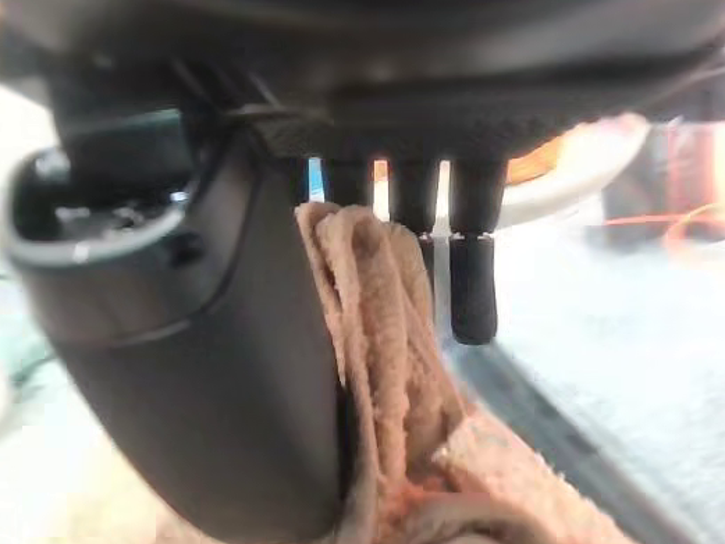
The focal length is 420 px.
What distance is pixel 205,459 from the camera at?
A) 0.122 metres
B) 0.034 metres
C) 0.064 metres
C

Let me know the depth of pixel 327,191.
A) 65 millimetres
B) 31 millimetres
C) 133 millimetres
C

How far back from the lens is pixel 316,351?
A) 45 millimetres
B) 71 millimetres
B

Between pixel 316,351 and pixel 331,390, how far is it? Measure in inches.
0.4 inches

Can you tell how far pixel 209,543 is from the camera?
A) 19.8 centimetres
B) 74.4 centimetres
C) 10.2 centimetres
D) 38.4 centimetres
C

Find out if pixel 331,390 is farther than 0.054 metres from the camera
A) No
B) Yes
B

